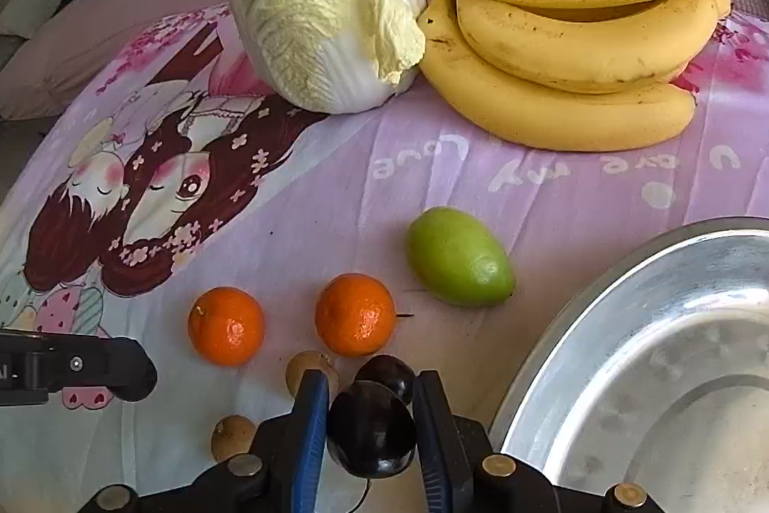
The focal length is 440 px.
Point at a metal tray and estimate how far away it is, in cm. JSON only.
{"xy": [696, 374], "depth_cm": 14.6}
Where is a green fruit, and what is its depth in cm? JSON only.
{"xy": [462, 264], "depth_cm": 17.9}
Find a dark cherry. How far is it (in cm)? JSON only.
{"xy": [371, 435], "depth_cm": 10.9}
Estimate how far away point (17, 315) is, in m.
0.31
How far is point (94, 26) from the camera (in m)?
0.80
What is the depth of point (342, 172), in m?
0.26
